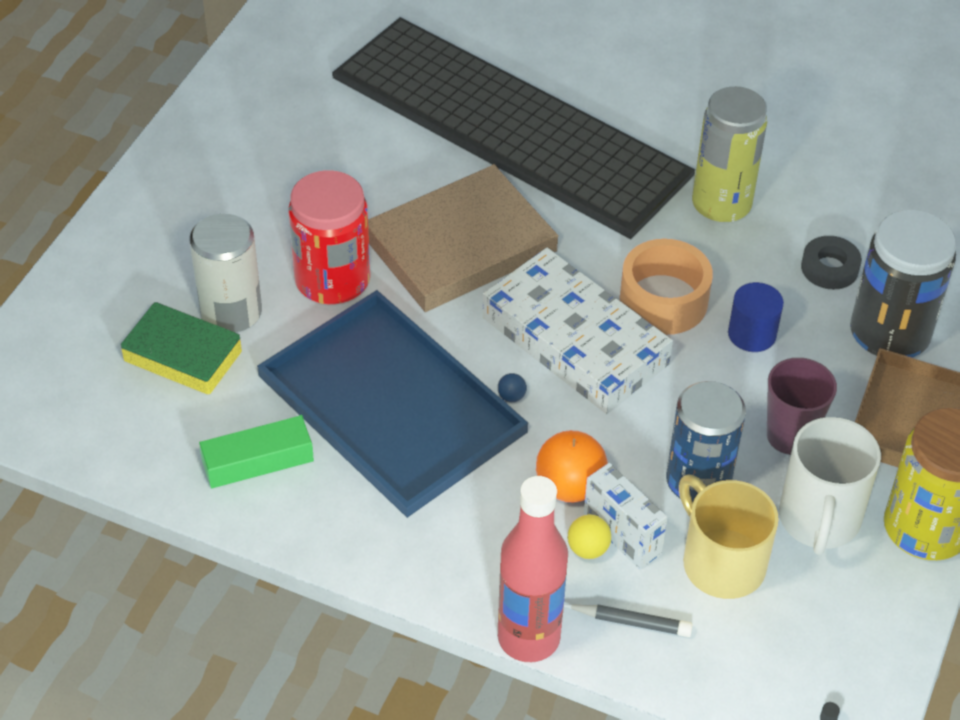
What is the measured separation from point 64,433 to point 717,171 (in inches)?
29.58

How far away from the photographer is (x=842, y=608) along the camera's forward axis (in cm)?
179.3

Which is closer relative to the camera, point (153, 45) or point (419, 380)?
point (419, 380)

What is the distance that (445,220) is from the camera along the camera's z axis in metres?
2.075

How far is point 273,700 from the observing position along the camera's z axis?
2568 mm

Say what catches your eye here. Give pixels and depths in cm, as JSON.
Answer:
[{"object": "block", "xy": [256, 451], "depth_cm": 186.2}, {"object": "cylinder", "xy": [755, 317], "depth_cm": 195.7}]

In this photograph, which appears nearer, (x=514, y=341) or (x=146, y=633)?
(x=514, y=341)

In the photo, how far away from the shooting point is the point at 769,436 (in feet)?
6.266

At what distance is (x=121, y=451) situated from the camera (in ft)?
6.231

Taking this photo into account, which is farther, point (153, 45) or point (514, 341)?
point (153, 45)

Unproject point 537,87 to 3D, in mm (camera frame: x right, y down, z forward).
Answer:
(69, -327, 2258)

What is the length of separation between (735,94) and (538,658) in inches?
26.37

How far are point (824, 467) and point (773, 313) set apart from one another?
18.5 centimetres

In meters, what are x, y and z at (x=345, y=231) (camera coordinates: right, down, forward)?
(-0.139, -0.133, 1.945)

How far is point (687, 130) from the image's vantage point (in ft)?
7.265

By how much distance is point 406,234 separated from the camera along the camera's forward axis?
2.060 metres

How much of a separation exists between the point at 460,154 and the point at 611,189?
7.33 inches

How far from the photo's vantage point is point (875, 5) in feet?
7.763
